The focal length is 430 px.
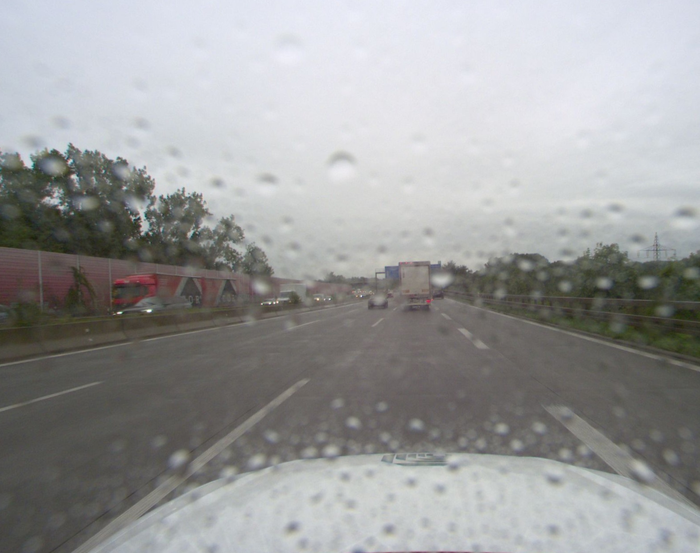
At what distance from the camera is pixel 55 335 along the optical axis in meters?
14.3

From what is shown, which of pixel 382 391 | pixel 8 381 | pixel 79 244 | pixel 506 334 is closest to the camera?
pixel 382 391

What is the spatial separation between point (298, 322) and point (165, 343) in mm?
9532

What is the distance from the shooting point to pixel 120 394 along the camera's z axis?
24.2 feet

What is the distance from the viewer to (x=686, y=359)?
7.94 m

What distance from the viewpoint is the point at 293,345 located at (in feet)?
44.3

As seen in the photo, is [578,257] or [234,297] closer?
[578,257]

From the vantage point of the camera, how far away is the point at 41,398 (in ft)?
24.3

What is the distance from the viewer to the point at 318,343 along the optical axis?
13.7m

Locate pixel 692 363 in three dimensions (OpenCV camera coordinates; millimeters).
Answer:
(6846, 1697, 7684)

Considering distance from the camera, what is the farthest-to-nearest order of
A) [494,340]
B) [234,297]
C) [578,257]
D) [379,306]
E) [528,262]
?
[528,262] > [234,297] > [379,306] > [578,257] > [494,340]

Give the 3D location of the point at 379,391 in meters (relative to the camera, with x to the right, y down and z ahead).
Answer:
(0.50, 1.75, 6.60)

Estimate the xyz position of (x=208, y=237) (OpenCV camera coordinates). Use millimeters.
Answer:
(-24376, -6737, 81982)

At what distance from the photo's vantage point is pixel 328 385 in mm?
7228

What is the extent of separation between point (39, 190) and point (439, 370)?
73380mm

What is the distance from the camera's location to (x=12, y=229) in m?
44.2

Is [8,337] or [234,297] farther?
[234,297]

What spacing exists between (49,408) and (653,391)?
8579 mm

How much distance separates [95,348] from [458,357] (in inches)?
475

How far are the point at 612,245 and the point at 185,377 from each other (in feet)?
78.9

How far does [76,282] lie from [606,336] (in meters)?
45.0

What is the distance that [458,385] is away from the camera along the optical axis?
263 inches

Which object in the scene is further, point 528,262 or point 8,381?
point 528,262
